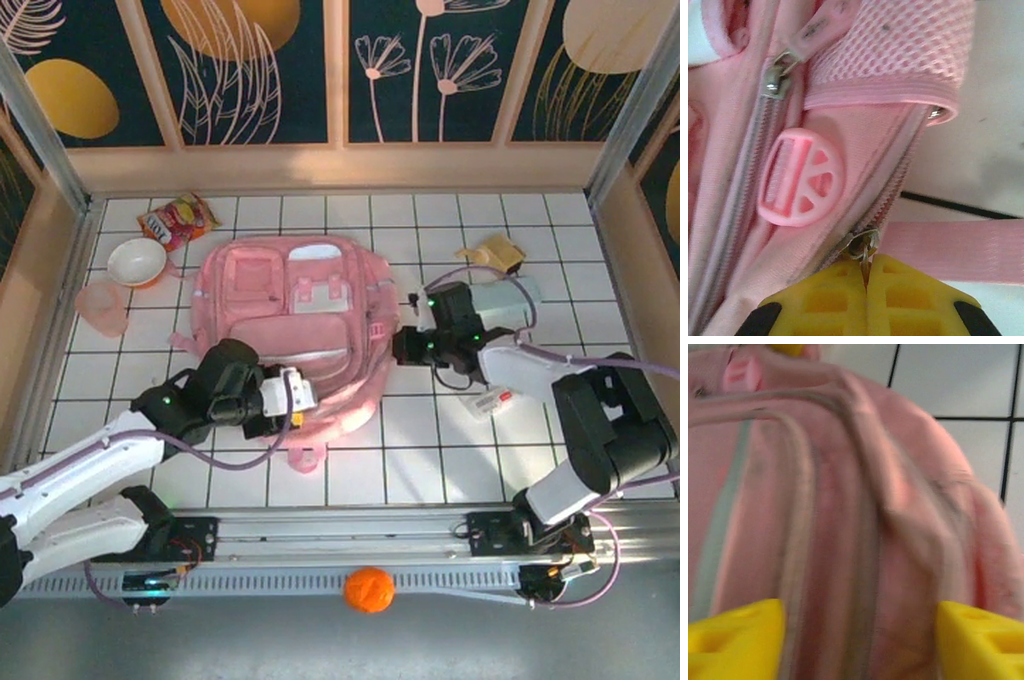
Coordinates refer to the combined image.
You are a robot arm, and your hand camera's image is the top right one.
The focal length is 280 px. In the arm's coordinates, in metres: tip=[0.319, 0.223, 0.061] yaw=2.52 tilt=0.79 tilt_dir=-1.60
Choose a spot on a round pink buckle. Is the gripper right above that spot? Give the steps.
Round pink buckle: at (798, 178)
Where the gripper would land: (901, 259)
Offset right in the image ≈ -0.015 m
Offset up in the image ≈ 0.033 m
Image right, in the arm's axes = (cos(yaw), sin(yaw)) = (cos(2.52), sin(2.52)) = (-0.813, 0.582)
Image up, in the arm's axes = (-sin(yaw), cos(yaw)) = (-0.582, -0.813)
Move = offset right * image right + offset up * image up = -0.015 * (-0.813, 0.582) + 0.033 * (-0.582, -0.813) = (-0.007, -0.036) m
New position = tip + move = (0.319, 0.223) + (-0.007, -0.036) = (0.312, 0.187) m
Length of the move = sqrt((-0.007)^2 + (-0.036)^2) = 0.037 m
Lined up (within 0.02 m)? 0.037 >= 0.02, so no
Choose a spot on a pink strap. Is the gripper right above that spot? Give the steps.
Pink strap: at (984, 252)
Where the gripper would land: (901, 259)
Offset right in the image ≈ 0.034 m
Offset up in the image ≈ 0.004 m
Image right, in the arm's axes = (cos(yaw), sin(yaw)) = (cos(2.52), sin(2.52)) = (-0.813, 0.582)
Image up, in the arm's axes = (-sin(yaw), cos(yaw)) = (-0.582, -0.813)
Move = offset right * image right + offset up * image up = 0.034 * (-0.813, 0.582) + 0.004 * (-0.582, -0.813) = (-0.030, 0.017) m
New position = tip + move = (0.319, 0.223) + (-0.030, 0.017) = (0.289, 0.240) m
Length of the move = sqrt((-0.030)^2 + 0.017^2) = 0.034 m
Lined up (within 0.02 m)? 0.034 >= 0.02, so no
